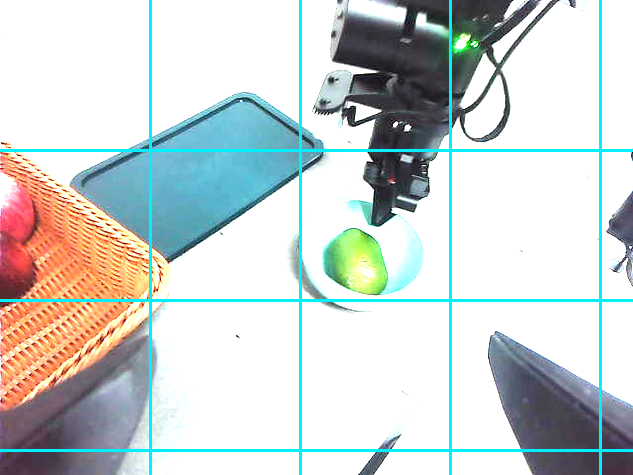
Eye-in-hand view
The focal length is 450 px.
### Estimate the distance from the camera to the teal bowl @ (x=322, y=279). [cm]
Approximately 40.8 cm

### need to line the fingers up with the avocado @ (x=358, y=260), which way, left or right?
Right

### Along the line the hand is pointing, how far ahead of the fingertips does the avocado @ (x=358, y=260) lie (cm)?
Approximately 28.3 cm

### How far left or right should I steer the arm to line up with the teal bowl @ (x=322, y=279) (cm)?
Left: 0.3 cm

